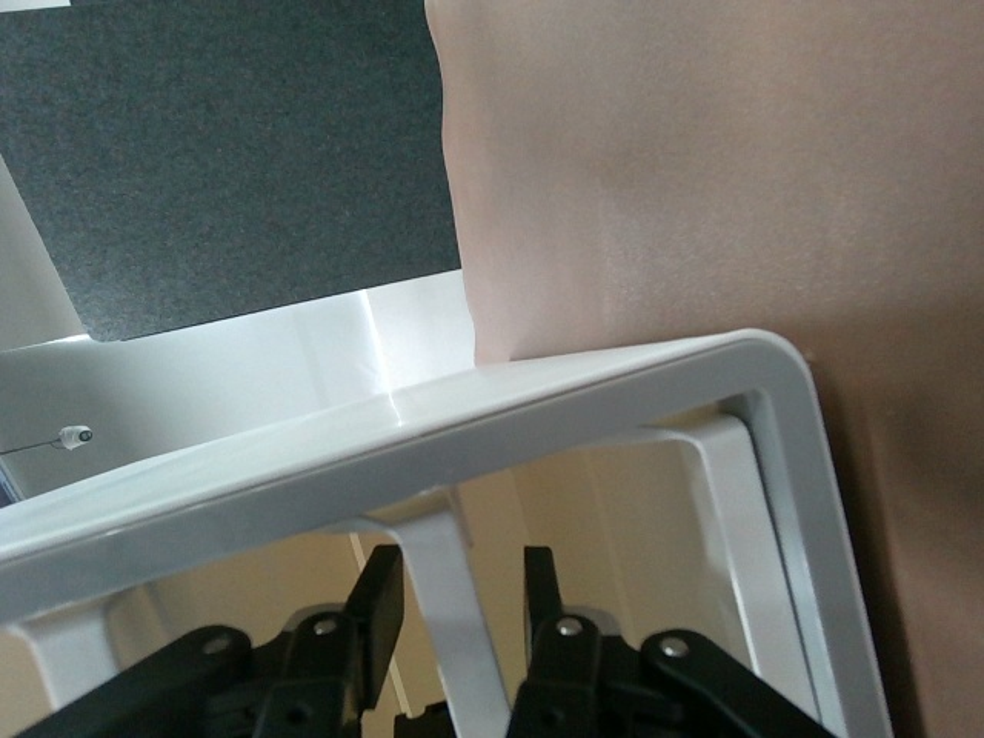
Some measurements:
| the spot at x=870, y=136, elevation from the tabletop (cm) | 0.0 |
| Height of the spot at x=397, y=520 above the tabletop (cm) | 10.0 |
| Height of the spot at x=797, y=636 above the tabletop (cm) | 2.1 |
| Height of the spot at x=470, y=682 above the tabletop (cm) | 9.4 |
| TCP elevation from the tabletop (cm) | 9.1 |
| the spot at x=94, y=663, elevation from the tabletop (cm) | 15.9 |
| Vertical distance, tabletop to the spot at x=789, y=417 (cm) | 1.6 |
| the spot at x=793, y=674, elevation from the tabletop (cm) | 2.4 |
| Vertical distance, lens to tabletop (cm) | 9.7 |
